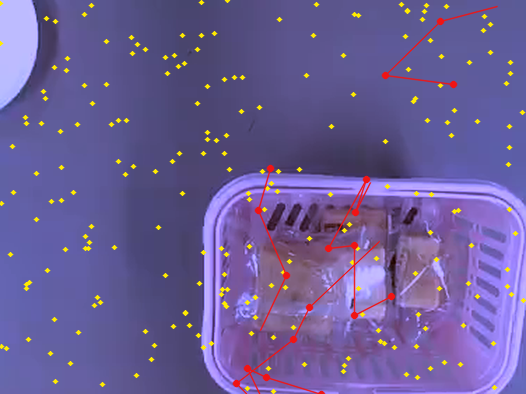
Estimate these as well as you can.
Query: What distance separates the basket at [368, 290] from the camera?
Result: 19.6 inches
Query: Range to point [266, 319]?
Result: 19.4 inches
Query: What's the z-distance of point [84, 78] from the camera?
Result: 23.0 inches
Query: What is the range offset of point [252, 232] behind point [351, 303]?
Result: 3.5 inches
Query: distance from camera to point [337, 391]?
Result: 18.5 inches
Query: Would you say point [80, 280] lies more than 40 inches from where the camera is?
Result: No
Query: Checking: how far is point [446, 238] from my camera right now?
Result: 21.3 inches
